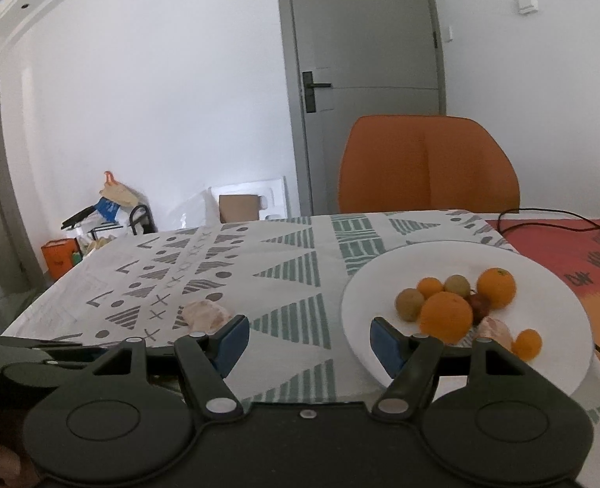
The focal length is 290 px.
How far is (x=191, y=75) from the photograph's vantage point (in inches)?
56.64

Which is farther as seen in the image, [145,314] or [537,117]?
[537,117]

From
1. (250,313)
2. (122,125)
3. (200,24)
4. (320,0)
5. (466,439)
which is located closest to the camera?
(466,439)

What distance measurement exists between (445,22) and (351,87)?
70.2 centimetres

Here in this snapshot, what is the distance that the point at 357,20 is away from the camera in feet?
4.102

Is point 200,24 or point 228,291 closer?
point 228,291

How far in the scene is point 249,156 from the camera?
163.3 centimetres

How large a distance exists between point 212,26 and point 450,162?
1.526m

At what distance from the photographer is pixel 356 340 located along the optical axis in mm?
177

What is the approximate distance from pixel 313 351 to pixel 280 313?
57 mm

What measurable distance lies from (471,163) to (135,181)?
1.907 meters

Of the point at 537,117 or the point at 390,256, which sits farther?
the point at 537,117

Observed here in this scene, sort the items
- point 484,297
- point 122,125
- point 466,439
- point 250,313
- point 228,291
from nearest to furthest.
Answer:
point 466,439 < point 484,297 < point 250,313 < point 228,291 < point 122,125

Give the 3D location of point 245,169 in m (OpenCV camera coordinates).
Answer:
(-0.320, -0.441, 1.668)

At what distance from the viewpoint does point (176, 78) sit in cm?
144.2

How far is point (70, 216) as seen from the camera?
185.7 centimetres

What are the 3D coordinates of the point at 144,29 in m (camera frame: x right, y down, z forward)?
(-1.003, -1.370, 1.289)

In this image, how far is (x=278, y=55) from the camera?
4.513ft

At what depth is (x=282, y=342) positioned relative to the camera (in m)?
0.232

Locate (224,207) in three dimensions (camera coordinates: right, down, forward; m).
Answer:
(-0.455, -0.220, 1.710)

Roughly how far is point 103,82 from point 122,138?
466mm

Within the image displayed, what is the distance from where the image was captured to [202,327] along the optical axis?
24.0 centimetres

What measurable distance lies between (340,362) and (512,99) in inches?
46.43
